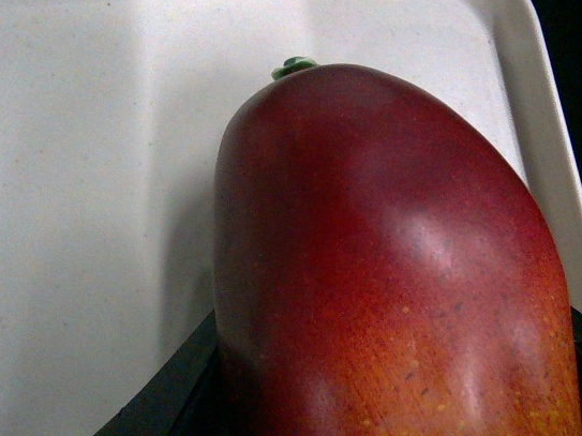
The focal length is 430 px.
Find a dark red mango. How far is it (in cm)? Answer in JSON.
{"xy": [391, 285], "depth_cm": 6.0}
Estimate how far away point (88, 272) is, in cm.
10.5
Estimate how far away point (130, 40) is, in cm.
11.8
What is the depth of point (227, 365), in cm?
7.1
